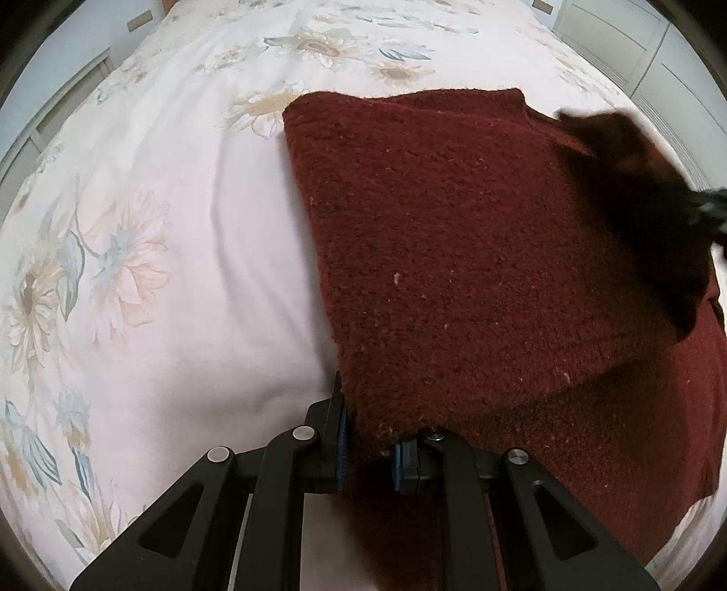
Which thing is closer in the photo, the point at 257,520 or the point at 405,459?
the point at 257,520

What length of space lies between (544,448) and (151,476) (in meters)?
0.16

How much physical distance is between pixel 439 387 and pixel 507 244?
0.07 meters

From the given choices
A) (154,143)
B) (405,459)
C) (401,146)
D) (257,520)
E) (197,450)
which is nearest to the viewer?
(257,520)

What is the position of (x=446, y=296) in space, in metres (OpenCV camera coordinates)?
(0.028, -0.004, 0.092)

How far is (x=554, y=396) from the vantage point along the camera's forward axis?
0.09m

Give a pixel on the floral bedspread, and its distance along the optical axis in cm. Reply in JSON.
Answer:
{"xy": [150, 272], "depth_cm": 11.0}

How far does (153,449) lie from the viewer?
0.279ft

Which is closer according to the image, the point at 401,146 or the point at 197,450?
the point at 197,450

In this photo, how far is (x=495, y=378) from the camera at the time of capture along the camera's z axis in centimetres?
8.3

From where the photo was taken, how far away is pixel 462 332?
8.8 cm

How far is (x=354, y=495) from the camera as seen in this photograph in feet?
0.26

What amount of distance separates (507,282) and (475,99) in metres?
0.14

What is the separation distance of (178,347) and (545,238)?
0.17 meters

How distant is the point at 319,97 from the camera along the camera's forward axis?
0.363 ft

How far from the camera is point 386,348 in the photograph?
85 mm

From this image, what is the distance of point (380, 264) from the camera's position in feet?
0.31

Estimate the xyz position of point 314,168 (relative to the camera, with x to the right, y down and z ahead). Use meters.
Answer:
(-0.021, -0.057, 0.106)
